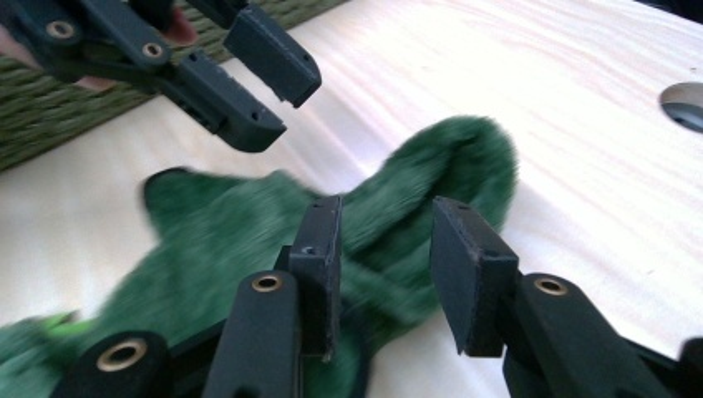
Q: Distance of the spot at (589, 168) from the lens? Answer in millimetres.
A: 221 mm
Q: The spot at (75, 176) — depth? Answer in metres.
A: 0.271 m
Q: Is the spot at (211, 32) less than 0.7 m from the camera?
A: Yes
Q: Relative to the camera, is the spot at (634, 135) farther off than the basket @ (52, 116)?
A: No
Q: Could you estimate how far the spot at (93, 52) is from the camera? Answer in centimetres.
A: 11.2 cm
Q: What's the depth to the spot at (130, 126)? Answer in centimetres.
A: 29.5 cm
